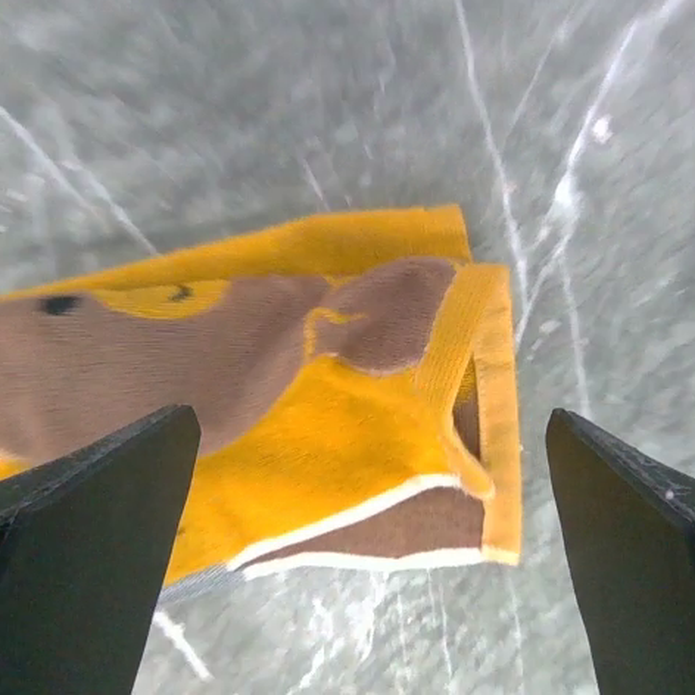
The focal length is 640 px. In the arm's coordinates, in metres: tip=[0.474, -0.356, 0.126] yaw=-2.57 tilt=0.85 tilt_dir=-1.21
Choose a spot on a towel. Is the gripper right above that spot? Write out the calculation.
Towel: at (317, 327)
Where the gripper would land: (326, 380)
Gap right in the picture ≈ -0.005 m
Gap up in the picture ≈ 0.020 m
Picture right, in the arm's axes = (cos(yaw), sin(yaw)) = (cos(-2.57), sin(-2.57)) = (-0.841, -0.541)
Picture up, in the arm's axes = (-sin(yaw), cos(yaw)) = (0.541, -0.841)
Move = gap right × picture right + gap up × picture up = -0.005 × (-0.841, -0.541) + 0.020 × (0.541, -0.841) = (0.015, -0.014) m
New position = tip + move = (0.474, -0.356) + (0.015, -0.014) = (0.489, -0.370) m
Distance to move = √(0.015² + (-0.014)²) = 0.021 m
Lined up (within 0.02 m)? 0.021 ≥ 0.02, so no
